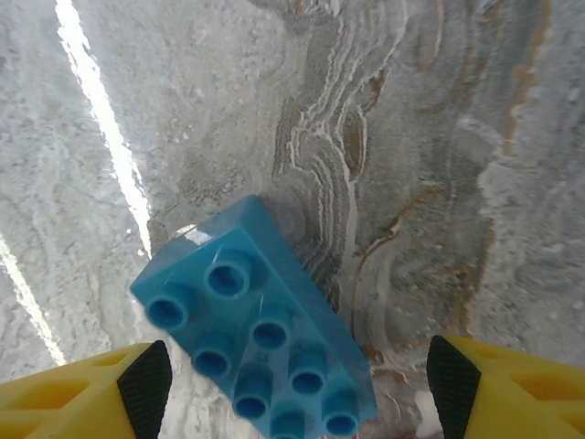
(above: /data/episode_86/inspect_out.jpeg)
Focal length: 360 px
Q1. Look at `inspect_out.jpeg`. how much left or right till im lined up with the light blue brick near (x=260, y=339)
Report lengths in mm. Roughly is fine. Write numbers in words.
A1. Eight millimetres to the left.

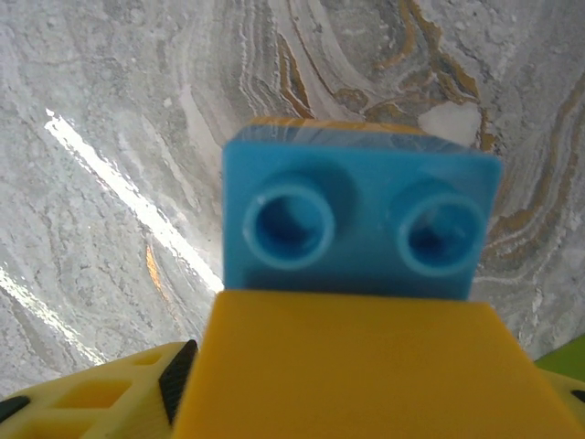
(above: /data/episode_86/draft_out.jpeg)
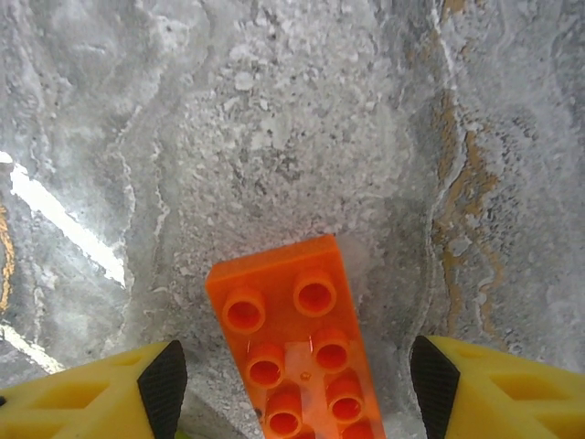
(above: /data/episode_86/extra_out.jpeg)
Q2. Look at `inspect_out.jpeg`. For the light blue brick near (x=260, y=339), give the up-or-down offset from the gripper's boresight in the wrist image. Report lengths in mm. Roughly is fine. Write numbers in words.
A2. Fourteen millimetres up.

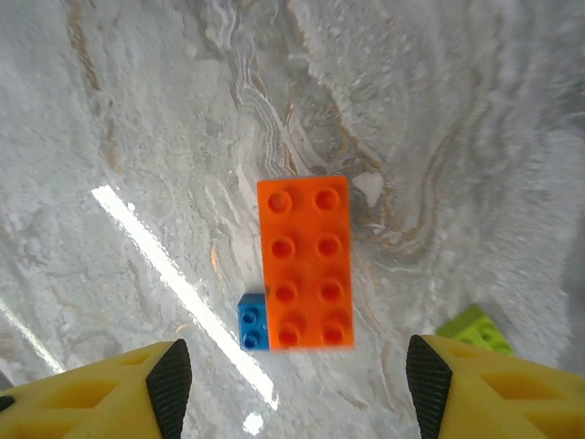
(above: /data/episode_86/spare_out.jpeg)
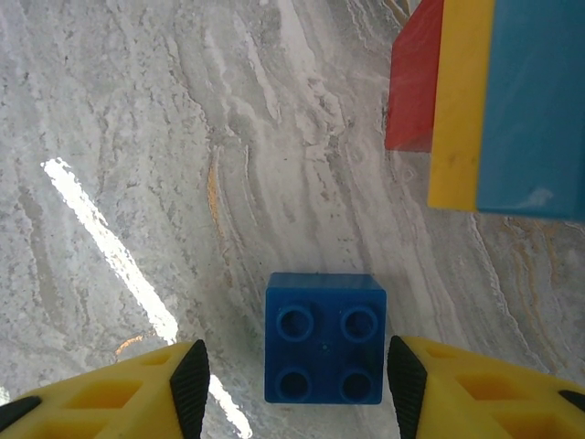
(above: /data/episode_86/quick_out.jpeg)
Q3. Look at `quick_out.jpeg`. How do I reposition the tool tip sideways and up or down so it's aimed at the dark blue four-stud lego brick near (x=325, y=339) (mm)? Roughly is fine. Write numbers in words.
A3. Seven millimetres to the right, four millimetres up.

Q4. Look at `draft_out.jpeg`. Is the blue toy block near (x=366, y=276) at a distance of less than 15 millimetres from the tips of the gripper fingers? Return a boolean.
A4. False

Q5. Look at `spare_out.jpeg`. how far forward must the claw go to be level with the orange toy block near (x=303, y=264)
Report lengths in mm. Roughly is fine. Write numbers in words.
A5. Thirty-eight millimetres.

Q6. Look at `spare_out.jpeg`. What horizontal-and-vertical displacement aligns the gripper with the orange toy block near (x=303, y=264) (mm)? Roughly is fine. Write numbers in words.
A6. Three millimetres to the right, four millimetres up.

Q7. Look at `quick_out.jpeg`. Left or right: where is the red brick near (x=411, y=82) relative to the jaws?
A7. Right.

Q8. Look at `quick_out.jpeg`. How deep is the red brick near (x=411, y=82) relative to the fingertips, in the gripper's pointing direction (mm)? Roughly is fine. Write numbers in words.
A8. Twenty-two millimetres.

